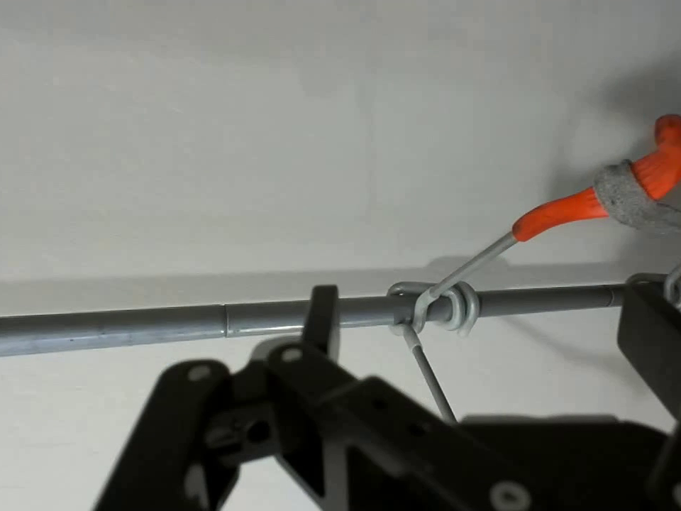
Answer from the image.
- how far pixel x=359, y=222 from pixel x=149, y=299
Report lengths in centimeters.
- That's roughly 25 centimeters.
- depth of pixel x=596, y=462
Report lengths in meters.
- I'd say 0.08 meters.
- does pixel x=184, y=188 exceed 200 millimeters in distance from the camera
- yes
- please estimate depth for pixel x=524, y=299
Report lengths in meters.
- Pixel x=524, y=299 sits about 0.56 meters away.
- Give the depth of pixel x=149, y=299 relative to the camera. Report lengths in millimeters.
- Pixel x=149, y=299 sits about 553 millimeters away.
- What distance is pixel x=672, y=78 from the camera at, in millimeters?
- About 819 millimeters.
